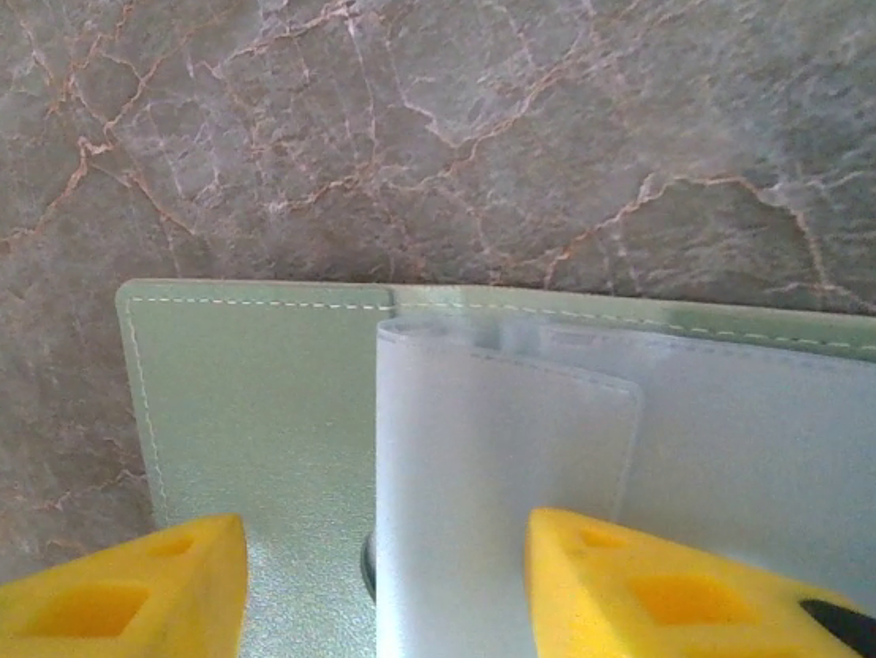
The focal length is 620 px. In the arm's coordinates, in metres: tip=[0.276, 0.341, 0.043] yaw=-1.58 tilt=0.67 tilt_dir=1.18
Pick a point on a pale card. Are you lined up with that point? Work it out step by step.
Pale card: pixel (500, 467)
Spot straight below the gripper: (447, 485)
Offset right in the picture ~ 0.010 m
Offset up in the picture ~ 0.005 m
Picture right, in the arm's axes = (cos(yaw), sin(yaw)) = (cos(-1.58), sin(-1.58)) = (-0.009, -1.000)
Picture up, in the arm's axes = (-sin(yaw), cos(yaw)) = (1.000, -0.009)
Move = offset right * picture right + offset up * picture up = 0.010 * (-0.009, -1.000) + 0.005 * (1.000, -0.009) = (0.005, -0.010) m
New position = tip + move = (0.276, 0.341) + (0.005, -0.010) = (0.281, 0.331) m
Distance to move = sqrt(0.005**2 + (-0.010)**2) = 0.011 m
Lined up (within 0.02 m)? 0.011 < 0.02, so yes
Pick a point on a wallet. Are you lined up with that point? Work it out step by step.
Wallet: pixel (263, 389)
Spot straight below the gripper: (447, 485)
Offset right in the picture ~ -0.048 m
Offset up in the picture ~ 0.006 m
Picture right, in the arm's axes = (cos(yaw), sin(yaw)) = (cos(-1.58), sin(-1.58)) = (-0.009, -1.000)
Picture up, in the arm's axes = (-sin(yaw), cos(yaw)) = (1.000, -0.009)
Move = offset right * picture right + offset up * picture up = -0.048 * (-0.009, -1.000) + 0.006 * (1.000, -0.009) = (0.006, 0.048) m
New position = tip + move = (0.276, 0.341) + (0.006, 0.048) = (0.282, 0.389) m
Distance to move = sqrt(0.006**2 + 0.048**2) = 0.048 m
Lined up (within 0.02 m)? 0.048 >= 0.02, so no
